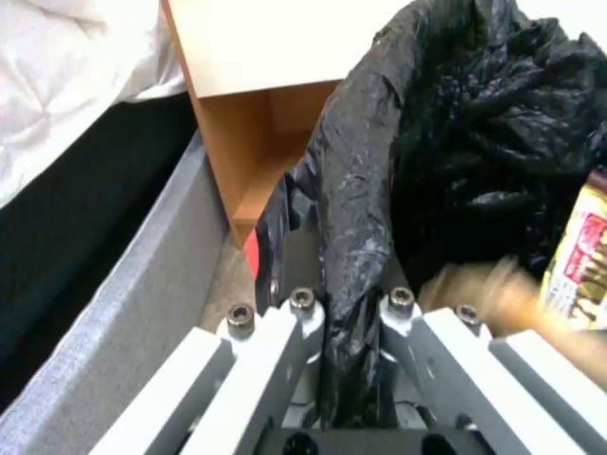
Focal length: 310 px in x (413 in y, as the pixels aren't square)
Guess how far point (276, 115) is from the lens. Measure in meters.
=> 0.853
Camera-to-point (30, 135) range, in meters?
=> 0.314
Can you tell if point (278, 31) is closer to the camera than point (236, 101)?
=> yes
